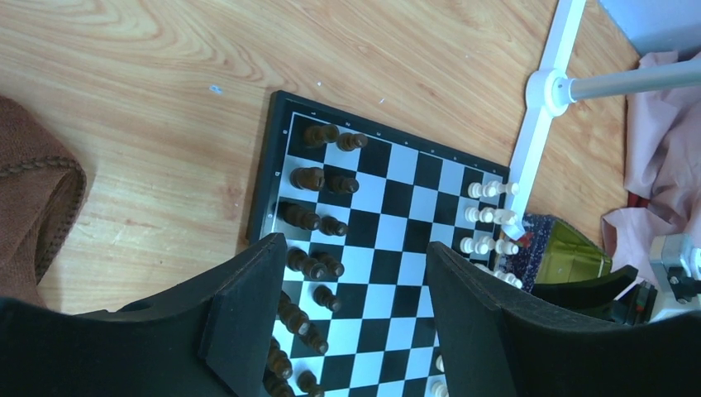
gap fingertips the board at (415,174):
20cm.
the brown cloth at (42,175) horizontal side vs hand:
Left.
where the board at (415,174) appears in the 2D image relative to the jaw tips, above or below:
Above.
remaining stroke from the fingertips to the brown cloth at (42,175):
4cm.
